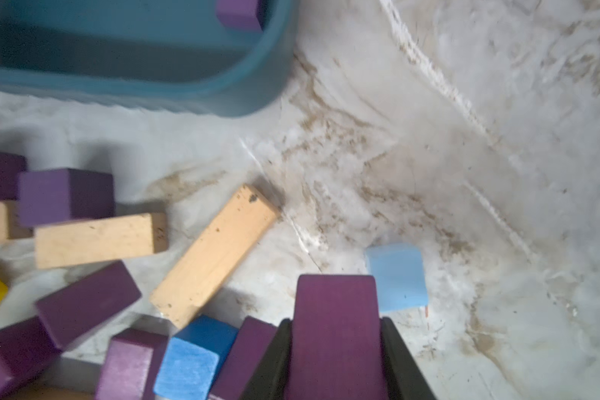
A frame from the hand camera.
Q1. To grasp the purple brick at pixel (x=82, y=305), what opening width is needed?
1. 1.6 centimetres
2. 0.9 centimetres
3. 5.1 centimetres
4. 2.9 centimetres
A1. 4

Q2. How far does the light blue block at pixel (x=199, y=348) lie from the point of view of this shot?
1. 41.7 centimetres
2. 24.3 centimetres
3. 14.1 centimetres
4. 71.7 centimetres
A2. 3

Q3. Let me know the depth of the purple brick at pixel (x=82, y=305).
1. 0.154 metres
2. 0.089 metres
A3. 1

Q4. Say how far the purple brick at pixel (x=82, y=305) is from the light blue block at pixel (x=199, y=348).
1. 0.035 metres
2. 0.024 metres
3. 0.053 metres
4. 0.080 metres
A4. 4

